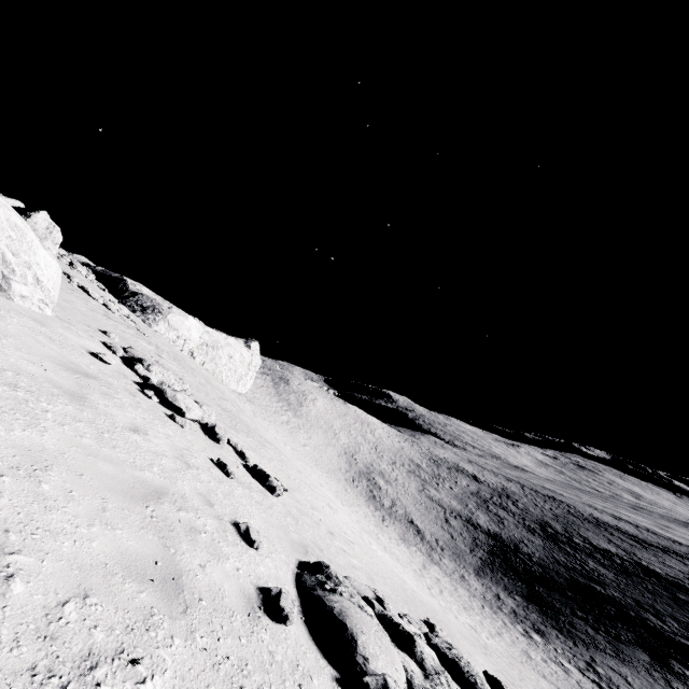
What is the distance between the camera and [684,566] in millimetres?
56094

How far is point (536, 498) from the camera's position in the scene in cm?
7744

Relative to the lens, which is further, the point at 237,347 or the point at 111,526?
the point at 237,347

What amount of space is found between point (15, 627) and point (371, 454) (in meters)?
65.4

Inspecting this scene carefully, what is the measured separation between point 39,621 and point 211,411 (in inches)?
453

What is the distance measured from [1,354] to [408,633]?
8132 mm

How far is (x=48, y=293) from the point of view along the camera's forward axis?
33.7 feet

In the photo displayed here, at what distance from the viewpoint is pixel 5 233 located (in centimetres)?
889

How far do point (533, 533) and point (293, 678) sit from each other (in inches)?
2631

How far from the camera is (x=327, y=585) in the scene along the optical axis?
19.2 feet

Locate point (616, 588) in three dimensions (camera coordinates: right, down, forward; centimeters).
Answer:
(3432, 3079, 4350)

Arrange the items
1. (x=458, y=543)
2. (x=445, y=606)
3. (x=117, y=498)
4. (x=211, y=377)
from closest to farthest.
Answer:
1. (x=117, y=498)
2. (x=445, y=606)
3. (x=211, y=377)
4. (x=458, y=543)

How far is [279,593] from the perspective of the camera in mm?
4613

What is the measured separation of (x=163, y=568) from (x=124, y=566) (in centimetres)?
48

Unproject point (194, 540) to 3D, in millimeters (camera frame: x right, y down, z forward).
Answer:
(-1975, 2584, 4531)

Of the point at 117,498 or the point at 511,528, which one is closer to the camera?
the point at 117,498

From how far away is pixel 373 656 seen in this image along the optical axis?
14.6ft

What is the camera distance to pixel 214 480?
7.47m

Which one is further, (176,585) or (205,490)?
(205,490)

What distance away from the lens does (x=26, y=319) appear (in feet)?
26.0

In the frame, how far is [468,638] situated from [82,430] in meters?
20.8

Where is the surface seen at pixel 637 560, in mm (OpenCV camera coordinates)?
(46517, 34226, 54625)

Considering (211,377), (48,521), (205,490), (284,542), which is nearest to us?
(48,521)
